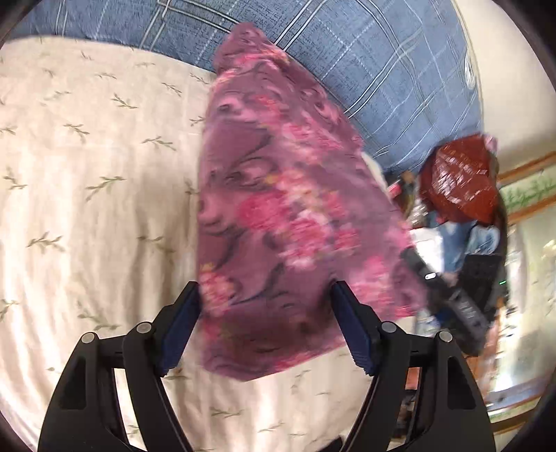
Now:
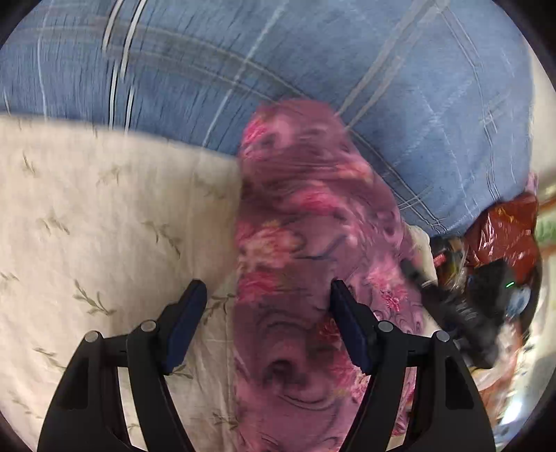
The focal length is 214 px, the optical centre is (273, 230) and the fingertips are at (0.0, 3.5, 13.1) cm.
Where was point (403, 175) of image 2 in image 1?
[331, 86]
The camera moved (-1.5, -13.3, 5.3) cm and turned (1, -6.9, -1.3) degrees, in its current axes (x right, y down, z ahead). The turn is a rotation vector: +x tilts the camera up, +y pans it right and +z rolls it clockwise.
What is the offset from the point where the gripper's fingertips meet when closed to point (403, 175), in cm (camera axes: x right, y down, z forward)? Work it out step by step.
Same point in image 1: (331, 86)
Lens distortion: too large to triangulate
Estimated depth ≈ 16.9 cm
Right of the camera ≈ 12.3 cm
Down from the camera ≈ -5.2 cm
Offset = (right, down, depth) - fingertips = (12.3, -5.2, 16.9) - (0.0, 3.5, 13.1) = (12.3, -8.7, 3.8) cm
Between the fingers? no
